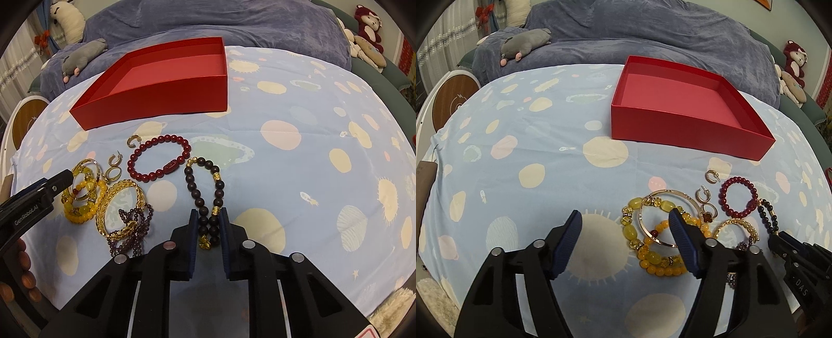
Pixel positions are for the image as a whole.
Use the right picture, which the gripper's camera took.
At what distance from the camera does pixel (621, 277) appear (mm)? 108 millimeters.
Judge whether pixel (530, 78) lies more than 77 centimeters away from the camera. No.
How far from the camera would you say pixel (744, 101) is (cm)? 22.9 centimeters.
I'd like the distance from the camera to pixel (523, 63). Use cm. 66.3 centimeters.
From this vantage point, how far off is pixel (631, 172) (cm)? 16.9 centimeters.
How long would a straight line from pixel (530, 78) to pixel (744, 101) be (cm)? 52.1 centimeters.
